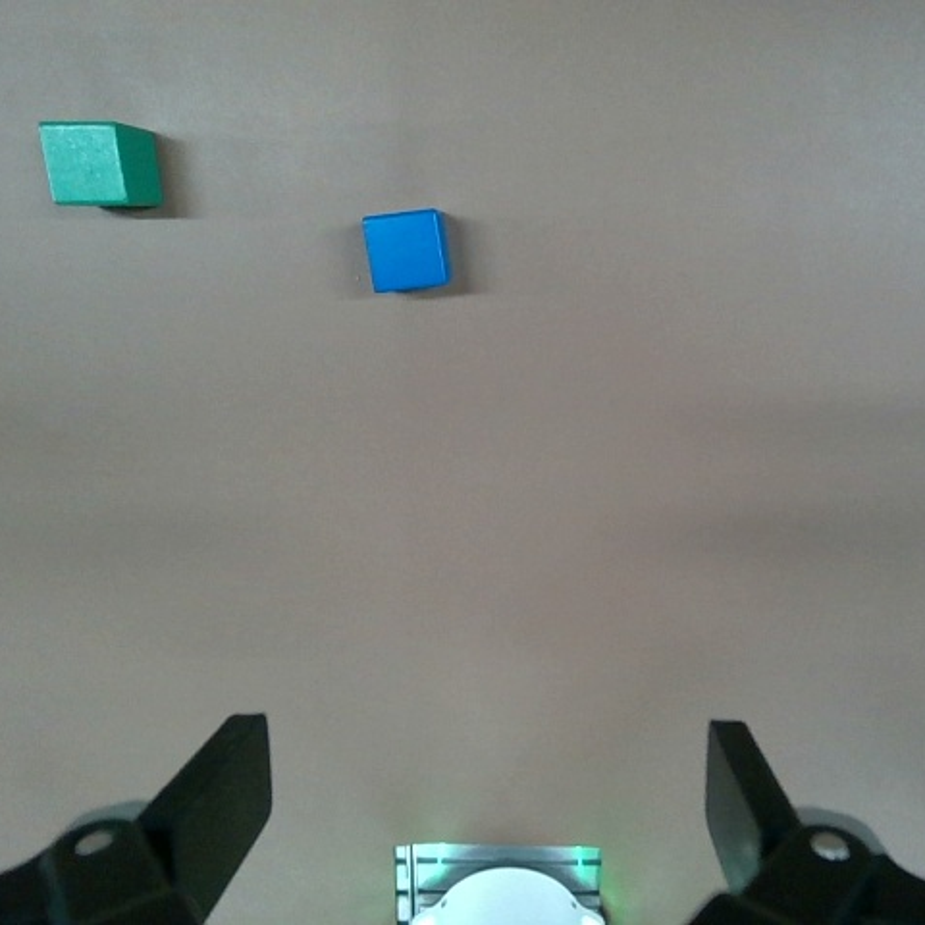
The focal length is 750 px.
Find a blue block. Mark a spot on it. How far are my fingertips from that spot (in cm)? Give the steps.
Where the fingertips would meet: at (497, 737), depth ≈ 16.4 cm
Blue block: at (407, 241), depth ≈ 47.9 cm
Ahead = object depth - fingertip depth = 47.9 - 16.4 = 31.5 cm
Right of the fingertips ≈ -7.9 cm
Down from the fingertips ≈ -20.4 cm
Total distance = √(ahead² + right² + down²) = √(31.5² + (-7.9)² + (-20.4)²) = 38.4 cm
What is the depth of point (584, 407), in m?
0.573
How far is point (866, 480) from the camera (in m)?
0.595
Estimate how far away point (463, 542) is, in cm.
60.3
